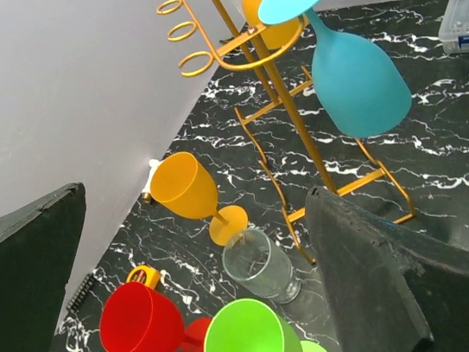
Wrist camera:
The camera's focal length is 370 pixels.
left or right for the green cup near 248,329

Right.

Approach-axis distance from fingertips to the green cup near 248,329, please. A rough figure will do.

2 centimeters.

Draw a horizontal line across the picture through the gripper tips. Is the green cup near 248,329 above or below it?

Below.

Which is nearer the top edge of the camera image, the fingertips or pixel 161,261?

The fingertips.

